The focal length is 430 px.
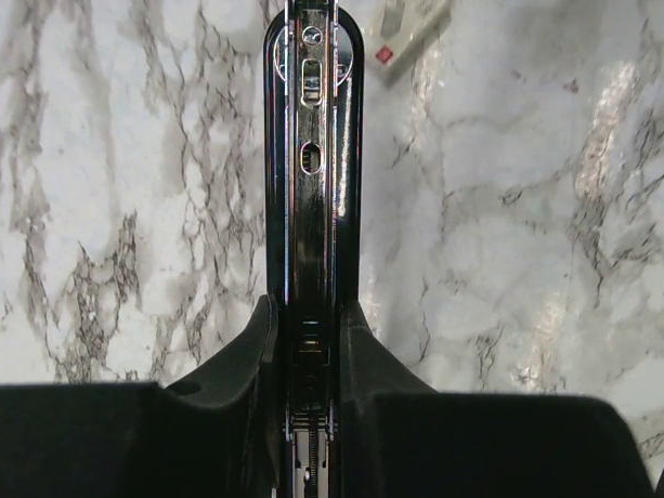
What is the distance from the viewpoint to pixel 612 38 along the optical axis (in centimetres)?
23.4

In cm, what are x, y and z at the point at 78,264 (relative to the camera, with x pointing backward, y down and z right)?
(-33.4, 1.2, -20.0)

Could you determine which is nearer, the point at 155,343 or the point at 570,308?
the point at 570,308

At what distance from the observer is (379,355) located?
0.093 m

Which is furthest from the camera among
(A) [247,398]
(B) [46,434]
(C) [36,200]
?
(C) [36,200]

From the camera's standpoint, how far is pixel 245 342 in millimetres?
102

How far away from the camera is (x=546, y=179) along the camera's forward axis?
0.246 metres

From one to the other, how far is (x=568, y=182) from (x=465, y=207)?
0.193 feet

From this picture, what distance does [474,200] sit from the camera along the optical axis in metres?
0.257

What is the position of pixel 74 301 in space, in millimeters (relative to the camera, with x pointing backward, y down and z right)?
(-337, 42, -206)

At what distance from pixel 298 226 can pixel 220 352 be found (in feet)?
0.156

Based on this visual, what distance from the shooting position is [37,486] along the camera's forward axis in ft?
0.096

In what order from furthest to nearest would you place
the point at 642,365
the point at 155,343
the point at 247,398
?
the point at 155,343
the point at 642,365
the point at 247,398

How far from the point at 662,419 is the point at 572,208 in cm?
13.1

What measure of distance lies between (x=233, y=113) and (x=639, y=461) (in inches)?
11.75

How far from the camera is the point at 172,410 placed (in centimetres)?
4.1

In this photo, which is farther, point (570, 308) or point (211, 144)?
point (211, 144)

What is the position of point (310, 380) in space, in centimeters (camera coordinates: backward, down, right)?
(-12.8, 4.0, -0.7)

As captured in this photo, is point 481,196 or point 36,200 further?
point 36,200

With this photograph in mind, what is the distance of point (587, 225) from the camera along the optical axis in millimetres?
242

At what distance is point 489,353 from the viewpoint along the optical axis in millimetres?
259

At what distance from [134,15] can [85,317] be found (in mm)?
232

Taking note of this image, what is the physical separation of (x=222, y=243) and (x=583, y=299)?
234mm
